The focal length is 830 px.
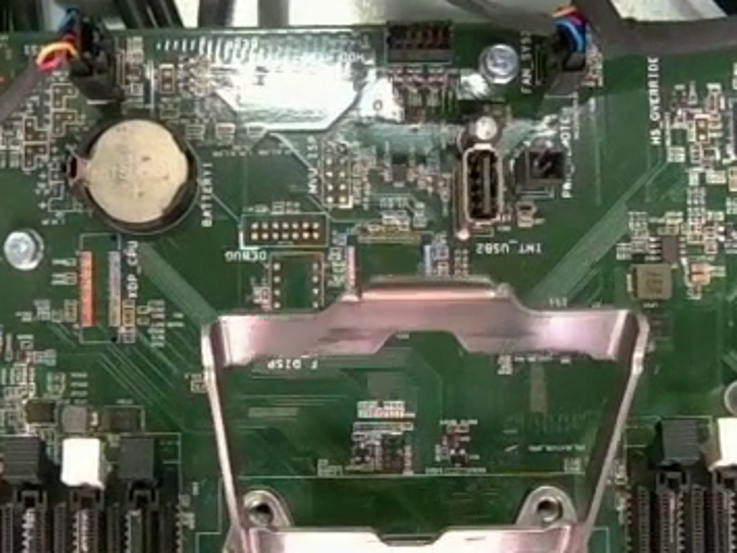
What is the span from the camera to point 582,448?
0.159 m

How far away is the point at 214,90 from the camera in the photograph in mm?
166

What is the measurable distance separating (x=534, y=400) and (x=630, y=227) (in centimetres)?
3.9

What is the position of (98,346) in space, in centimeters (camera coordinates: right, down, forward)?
(-5.3, 1.4, 16.0)

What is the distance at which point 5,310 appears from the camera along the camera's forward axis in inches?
6.31

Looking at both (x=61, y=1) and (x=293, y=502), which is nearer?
(x=293, y=502)

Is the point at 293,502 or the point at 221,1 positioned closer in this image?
the point at 293,502

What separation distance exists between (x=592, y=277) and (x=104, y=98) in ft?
0.336

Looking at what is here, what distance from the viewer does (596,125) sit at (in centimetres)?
16.6

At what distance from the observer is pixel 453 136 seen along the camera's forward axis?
0.542 ft

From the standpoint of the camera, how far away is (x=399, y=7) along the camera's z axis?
18.2 centimetres

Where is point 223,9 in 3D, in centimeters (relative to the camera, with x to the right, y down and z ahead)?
(-3.2, -5.8, 18.2)

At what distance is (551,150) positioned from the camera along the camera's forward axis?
6.09 inches

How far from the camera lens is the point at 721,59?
0.168 m

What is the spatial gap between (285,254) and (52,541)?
0.071 metres

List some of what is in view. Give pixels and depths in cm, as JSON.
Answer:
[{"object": "green board", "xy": [310, 94], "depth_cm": 16.6}, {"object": "cpu cover", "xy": [414, 312], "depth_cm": 16.1}]

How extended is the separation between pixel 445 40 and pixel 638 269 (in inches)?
2.28
